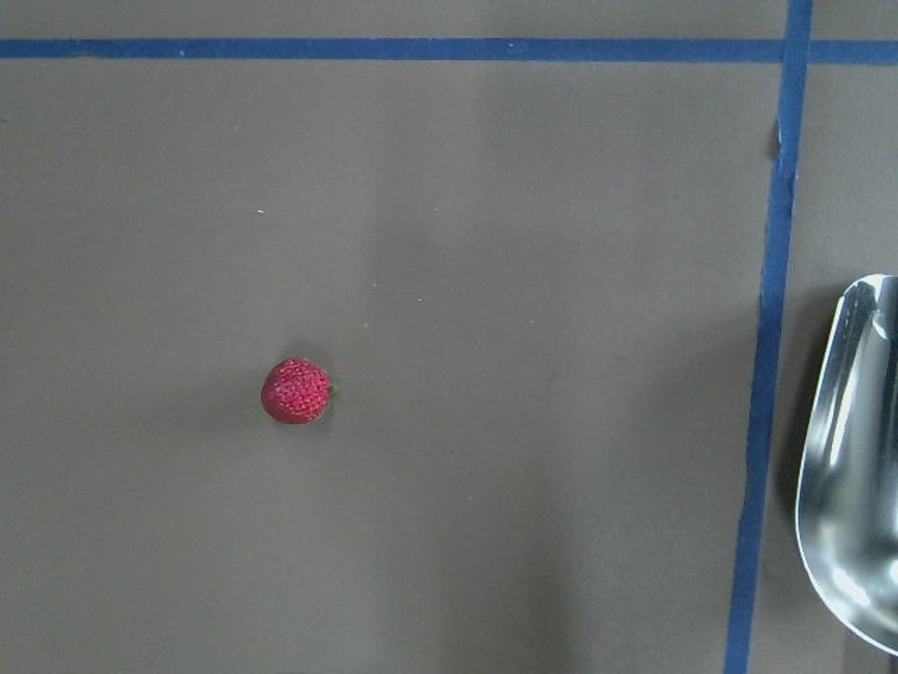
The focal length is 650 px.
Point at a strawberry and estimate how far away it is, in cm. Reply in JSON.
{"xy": [298, 385], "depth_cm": 29.4}
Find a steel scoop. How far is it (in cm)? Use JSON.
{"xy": [846, 506], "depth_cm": 26.8}
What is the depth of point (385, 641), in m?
0.320
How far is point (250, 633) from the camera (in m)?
0.331
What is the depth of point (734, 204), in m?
0.283
